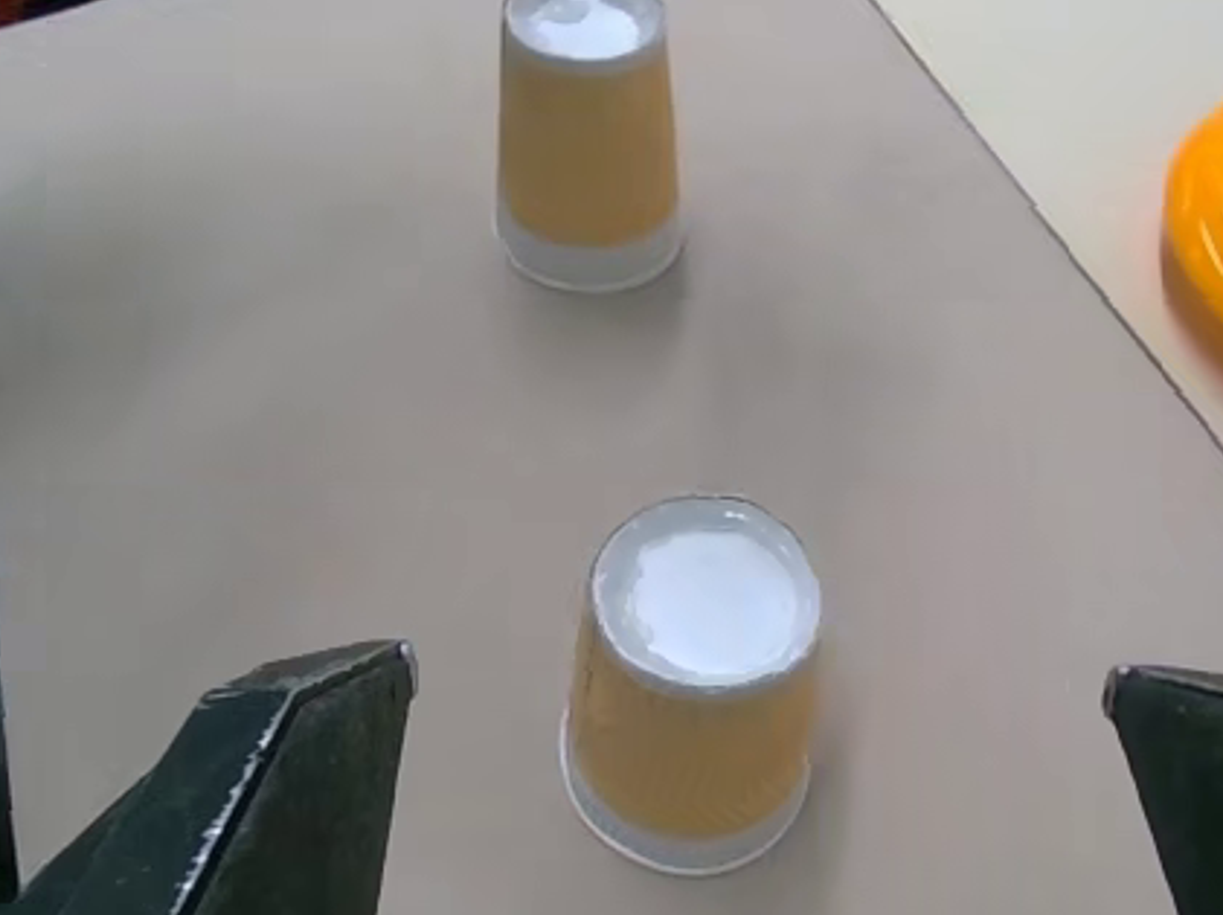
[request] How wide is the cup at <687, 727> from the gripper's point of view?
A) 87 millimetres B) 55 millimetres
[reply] B
